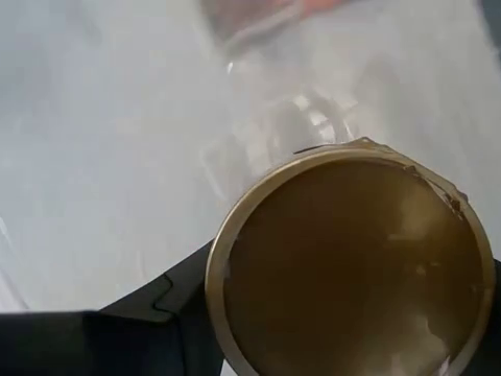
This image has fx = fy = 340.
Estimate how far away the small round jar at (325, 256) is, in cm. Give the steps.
Real size ≈ 6.0 cm
Edge pixels: (209, 256), (492, 256)
Size in pixels = 492 - 209 = 283 px
Depth = focal length × real size / size in pixels = 340 × 6.0 / 283 = 7.2 cm
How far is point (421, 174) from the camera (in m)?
0.074
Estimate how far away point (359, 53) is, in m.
0.225
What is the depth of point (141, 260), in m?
0.235
